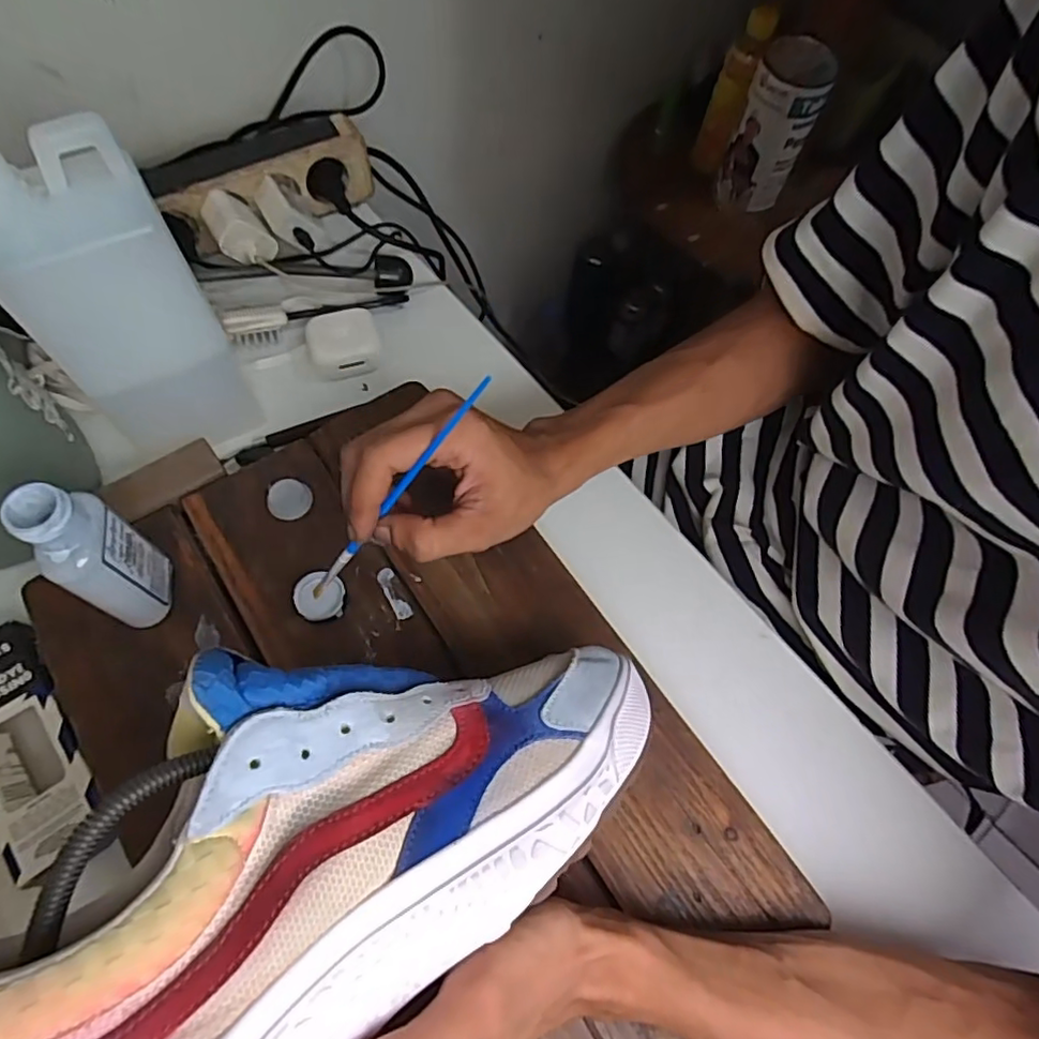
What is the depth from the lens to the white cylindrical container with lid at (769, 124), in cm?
75.8
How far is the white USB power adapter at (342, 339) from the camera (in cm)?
48.2
